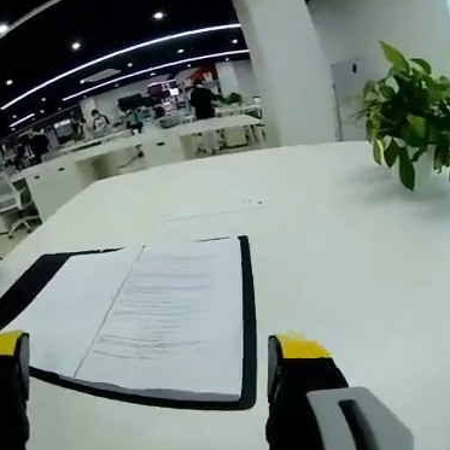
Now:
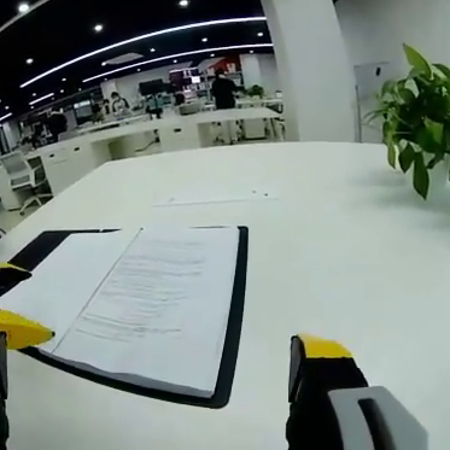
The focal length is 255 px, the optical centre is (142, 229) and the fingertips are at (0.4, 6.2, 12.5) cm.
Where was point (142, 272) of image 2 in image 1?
[152, 289]
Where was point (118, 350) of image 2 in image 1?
[141, 367]
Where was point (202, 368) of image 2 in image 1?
[226, 375]
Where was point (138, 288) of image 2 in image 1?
[150, 305]
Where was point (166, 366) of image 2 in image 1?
[191, 377]
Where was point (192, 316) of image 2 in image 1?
[209, 328]
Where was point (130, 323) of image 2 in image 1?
[149, 340]
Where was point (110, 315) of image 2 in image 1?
[127, 334]
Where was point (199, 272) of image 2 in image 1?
[208, 284]
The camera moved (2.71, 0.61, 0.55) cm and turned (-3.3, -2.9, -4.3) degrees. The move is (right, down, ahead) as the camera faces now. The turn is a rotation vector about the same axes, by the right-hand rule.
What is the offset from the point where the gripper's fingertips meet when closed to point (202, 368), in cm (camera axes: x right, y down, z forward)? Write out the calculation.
In image 1: (226, 375)
Lens distortion: too large to triangulate
Depth by eye: about 20.9 cm
Right of the camera: about 5.6 cm
Down from the camera: about 13.0 cm
Offset = (right, down, depth) - fingertips = (5.6, 13.0, 20.9) - (0.4, 6.2, 12.5) = (5.2, 6.8, 8.4) cm
If I closed now, would that point be between the fingertips? no
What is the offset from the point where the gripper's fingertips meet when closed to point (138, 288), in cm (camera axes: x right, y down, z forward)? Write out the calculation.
In image 1: (150, 305)
Lens distortion: small
Corrected for the turn = (150, 305) rotated by (3.3, 2.9, 4.3) degrees = (158, 290)
Parallax in x = 158 - 138 = 20 px
Pixels from centre = 158 - 142 = 16 px
Depth = (focal length * move right - pixels from centre * move ahead) / parallax = (255 * 2.71 - 16 * 0.55) / 20 = (691.05 - 8.8) / 20 = 682.25 / 20 = 34.1 cm
Right of the camera: about -0.6 cm
Down from the camera: about 8.1 cm
Offset = (right, down, depth) - fingertips = (-0.6, 8.1, 34.1) - (0.4, 6.2, 12.5) = (-1.0, 1.9, 21.6) cm
If I closed now, would that point be between the fingertips? no
